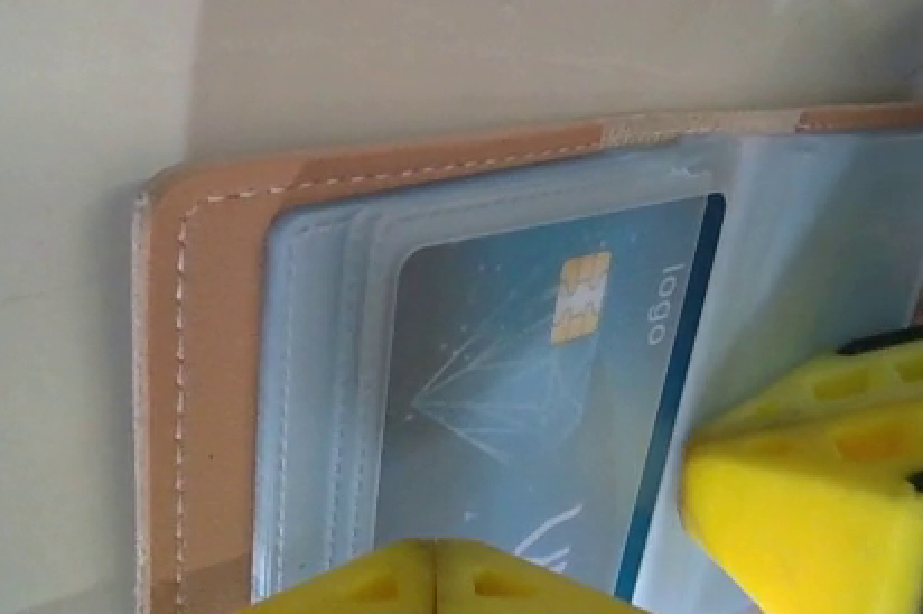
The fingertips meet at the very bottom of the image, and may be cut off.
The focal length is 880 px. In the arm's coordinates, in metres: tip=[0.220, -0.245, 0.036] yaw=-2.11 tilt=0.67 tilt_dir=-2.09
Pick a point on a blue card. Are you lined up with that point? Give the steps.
Blue card: pixel (534, 373)
Going straight down, the gripper lands at: (387, 539)
Gap right in the image ≈ 0.022 m
Gap up in the image ≈ 0.013 m
Image right, in the arm's axes = (cos(yaw), sin(yaw)) = (cos(-2.11), sin(-2.11)) = (-0.513, -0.858)
Image up, in the arm's axes = (-sin(yaw), cos(yaw)) = (0.858, -0.513)
Move = gap right × image right + gap up × image up = 0.022 × (-0.513, -0.858) + 0.013 × (0.858, -0.513) = (0.000, -0.026) m
Target = tip + move = (0.220, -0.245) + (0.000, -0.026) = (0.220, -0.271) m
Length of the move = √(0.000² + (-0.026)²) = 0.026 m
Lined up (within 0.02 m)? 0.026 ≥ 0.02, so no
